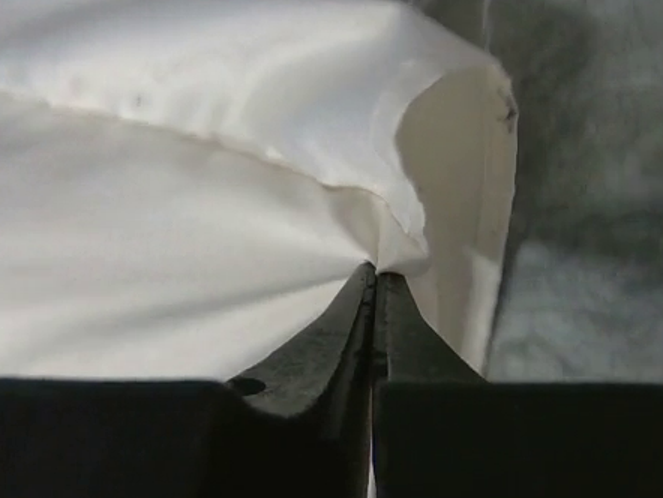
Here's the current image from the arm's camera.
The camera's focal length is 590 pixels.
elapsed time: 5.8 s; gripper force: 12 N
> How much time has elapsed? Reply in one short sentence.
The elapsed time is 5.8 s.
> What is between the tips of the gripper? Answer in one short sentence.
A pinched fold of white material is between the gripper's tips.
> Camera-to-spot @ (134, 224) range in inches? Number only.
8.6
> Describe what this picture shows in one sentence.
A dark gripper is pinching the edge of a white, cloth-like item with a seam, above a mottled grey-green surface.
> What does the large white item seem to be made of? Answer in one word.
Fabric
